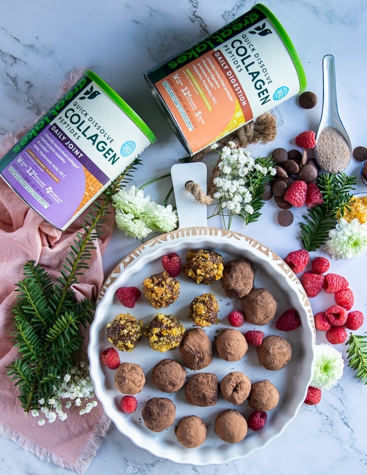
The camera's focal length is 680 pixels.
nearest pick (the spot at (60, 184), the white measuring spoon located at (331, 109)): spot at (60, 184)
the evergreen sprig located at (56, 309) depth value (cm): 74.2
dist the evergreen sprig located at (56, 309) to the orange label collagen container located at (228, 78) (cm): 30.8
true distance the container plastic lid located at (286, 43) to the white measuring spoon located at (331, 109) (cm): 14.4
depth to the cocoa dusted truffle located at (196, 349) (cm): 74.6
the container plastic lid located at (286, 43) observed depth (cm): 67.8
the spot at (167, 135) vs the orange label collagen container located at (228, 78) farther: spot at (167, 135)
the spot at (330, 177) z distance from camera (cm): 77.3
